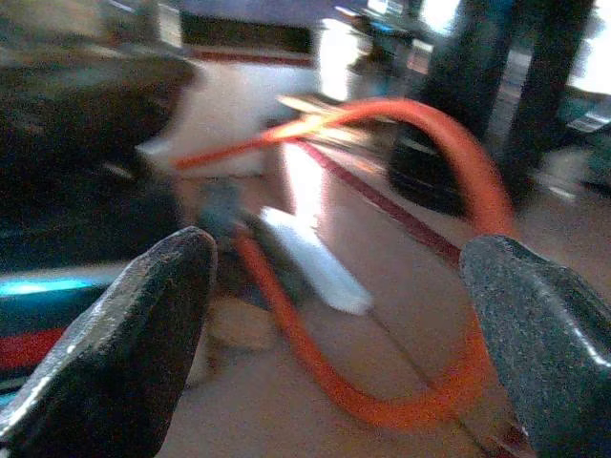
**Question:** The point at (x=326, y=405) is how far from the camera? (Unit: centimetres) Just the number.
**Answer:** 27.4

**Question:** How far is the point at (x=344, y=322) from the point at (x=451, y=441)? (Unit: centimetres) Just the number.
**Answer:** 12.9

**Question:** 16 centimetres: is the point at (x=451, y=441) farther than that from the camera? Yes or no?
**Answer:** yes

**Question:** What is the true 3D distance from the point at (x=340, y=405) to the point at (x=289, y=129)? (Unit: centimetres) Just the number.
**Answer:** 36.8

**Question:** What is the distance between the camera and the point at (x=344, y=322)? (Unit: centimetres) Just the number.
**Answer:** 35.6

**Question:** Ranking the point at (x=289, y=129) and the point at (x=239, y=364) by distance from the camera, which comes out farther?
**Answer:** point at (x=289, y=129)

